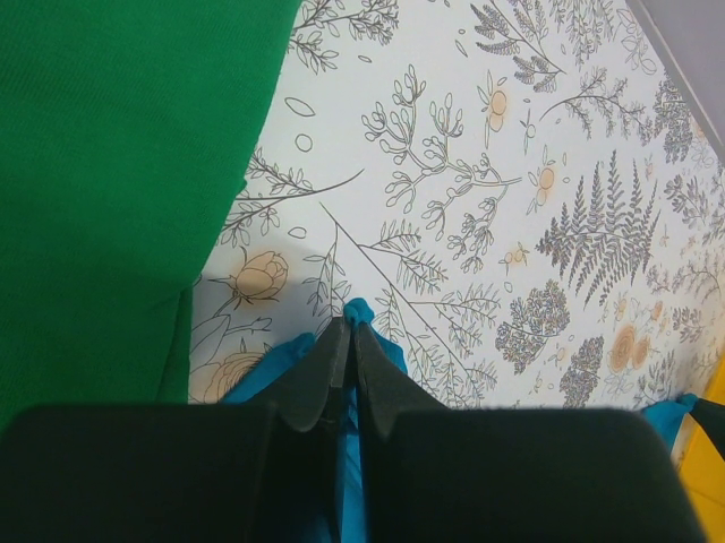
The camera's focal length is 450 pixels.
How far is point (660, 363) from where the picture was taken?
It's roughly 411 mm from the lens.

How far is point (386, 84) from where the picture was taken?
It's roughly 163 mm from the lens.

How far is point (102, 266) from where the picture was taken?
It's roughly 104 mm from the lens.

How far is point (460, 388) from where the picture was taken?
It's roughly 234 mm from the lens.

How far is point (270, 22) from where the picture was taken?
It's roughly 110 mm from the lens.

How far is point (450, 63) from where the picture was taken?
It's roughly 178 mm from the lens.

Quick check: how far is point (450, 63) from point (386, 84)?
Somewhere around 34 mm.

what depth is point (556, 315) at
Somewhere near 276 mm.

